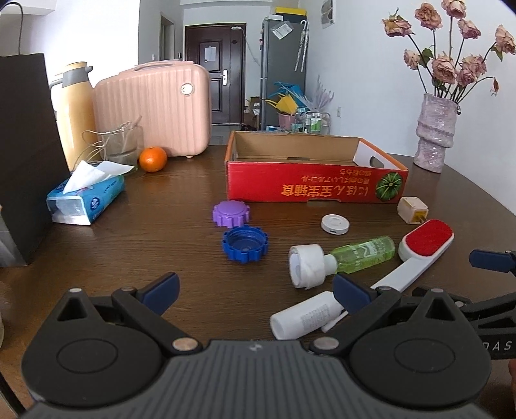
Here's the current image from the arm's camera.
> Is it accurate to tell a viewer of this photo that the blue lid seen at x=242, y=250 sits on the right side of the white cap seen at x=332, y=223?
no
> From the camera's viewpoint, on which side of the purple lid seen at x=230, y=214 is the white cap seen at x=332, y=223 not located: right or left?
left
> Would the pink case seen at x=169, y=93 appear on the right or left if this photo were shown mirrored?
right
